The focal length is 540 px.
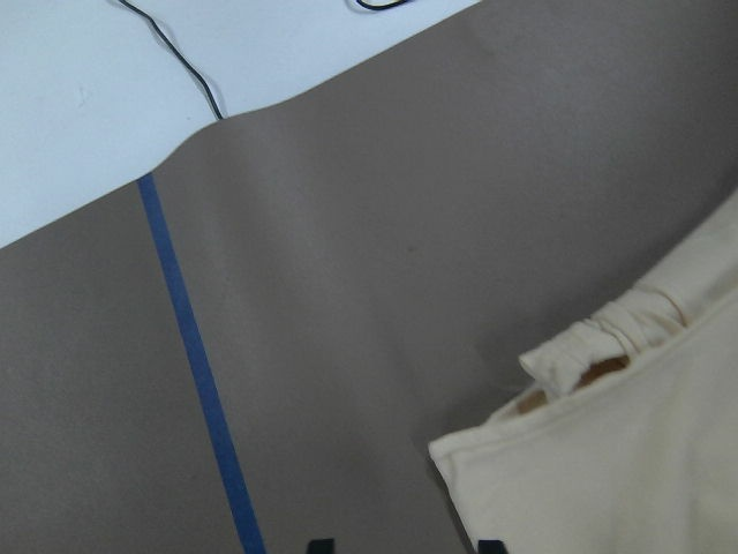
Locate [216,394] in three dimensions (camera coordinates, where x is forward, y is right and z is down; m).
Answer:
(0.266, -0.076, 0.056)

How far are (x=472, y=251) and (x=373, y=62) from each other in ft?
0.415

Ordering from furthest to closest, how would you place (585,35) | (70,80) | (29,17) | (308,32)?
(29,17) → (70,80) → (308,32) → (585,35)

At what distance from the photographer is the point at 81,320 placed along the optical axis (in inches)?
11.67

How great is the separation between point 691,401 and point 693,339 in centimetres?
2.5

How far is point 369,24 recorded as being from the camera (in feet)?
1.424

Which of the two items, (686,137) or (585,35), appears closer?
(686,137)

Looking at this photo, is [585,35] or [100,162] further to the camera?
[100,162]

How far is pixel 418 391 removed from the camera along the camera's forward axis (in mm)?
245

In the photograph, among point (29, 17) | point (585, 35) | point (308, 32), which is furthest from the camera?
point (29, 17)

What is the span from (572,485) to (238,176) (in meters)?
0.227

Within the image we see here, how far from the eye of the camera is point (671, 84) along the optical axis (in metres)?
0.259

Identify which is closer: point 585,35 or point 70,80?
point 585,35

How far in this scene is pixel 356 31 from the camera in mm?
435

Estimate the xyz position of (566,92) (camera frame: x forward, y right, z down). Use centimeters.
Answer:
(27.1, 9.9, -9.4)

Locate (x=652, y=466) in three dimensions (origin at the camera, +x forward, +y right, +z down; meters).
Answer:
(0.215, 0.114, 0.075)

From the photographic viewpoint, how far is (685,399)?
8.56 inches

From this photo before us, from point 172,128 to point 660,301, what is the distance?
38.8 cm

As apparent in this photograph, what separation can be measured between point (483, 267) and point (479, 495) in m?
0.101

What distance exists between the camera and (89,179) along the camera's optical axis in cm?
45.1

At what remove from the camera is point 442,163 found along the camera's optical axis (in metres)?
0.275

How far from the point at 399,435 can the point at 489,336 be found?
61 mm

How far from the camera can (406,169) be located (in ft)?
0.915
